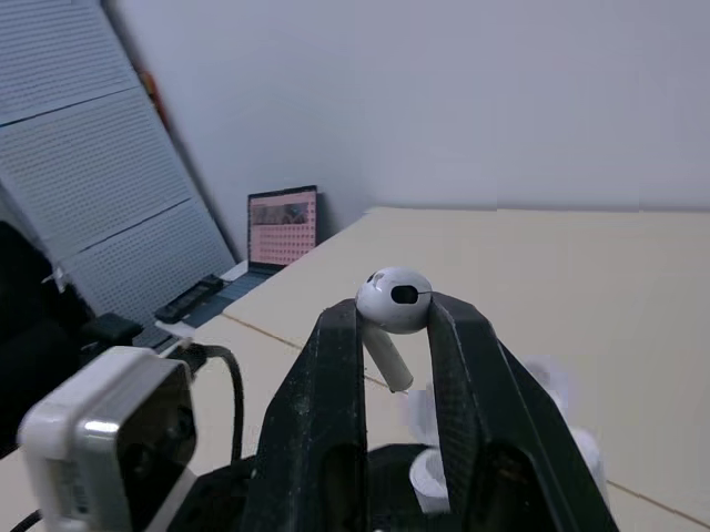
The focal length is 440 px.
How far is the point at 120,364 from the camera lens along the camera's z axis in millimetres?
132

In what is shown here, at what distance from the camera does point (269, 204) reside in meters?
1.26

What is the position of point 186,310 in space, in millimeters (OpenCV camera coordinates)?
(-500, 131, 1248)

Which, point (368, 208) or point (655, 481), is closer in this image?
point (655, 481)

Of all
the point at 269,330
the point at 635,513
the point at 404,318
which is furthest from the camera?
the point at 269,330

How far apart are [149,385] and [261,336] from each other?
1.592ft

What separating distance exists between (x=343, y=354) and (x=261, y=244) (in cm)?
126.1

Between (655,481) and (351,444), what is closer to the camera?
(351,444)

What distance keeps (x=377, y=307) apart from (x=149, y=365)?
0.09 meters

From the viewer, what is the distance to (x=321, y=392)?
0.07 meters

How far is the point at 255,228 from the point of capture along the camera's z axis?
51.95 inches

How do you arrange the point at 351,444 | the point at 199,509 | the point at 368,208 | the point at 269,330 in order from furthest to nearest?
the point at 368,208 → the point at 269,330 → the point at 199,509 → the point at 351,444

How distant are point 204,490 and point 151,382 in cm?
4.5

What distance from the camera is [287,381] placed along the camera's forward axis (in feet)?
0.23

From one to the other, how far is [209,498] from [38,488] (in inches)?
1.94

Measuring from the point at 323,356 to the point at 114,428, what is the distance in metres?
0.08

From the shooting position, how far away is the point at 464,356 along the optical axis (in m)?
0.07

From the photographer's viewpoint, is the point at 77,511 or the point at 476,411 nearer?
the point at 476,411

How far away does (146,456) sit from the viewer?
128mm

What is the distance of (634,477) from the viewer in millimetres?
270

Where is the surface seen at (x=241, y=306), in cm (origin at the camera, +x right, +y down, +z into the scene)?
(-19.6, 6.8, 71.8)

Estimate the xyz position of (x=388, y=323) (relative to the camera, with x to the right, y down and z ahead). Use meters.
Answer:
(0.007, 0.013, 0.096)

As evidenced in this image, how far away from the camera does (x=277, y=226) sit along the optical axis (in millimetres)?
1226
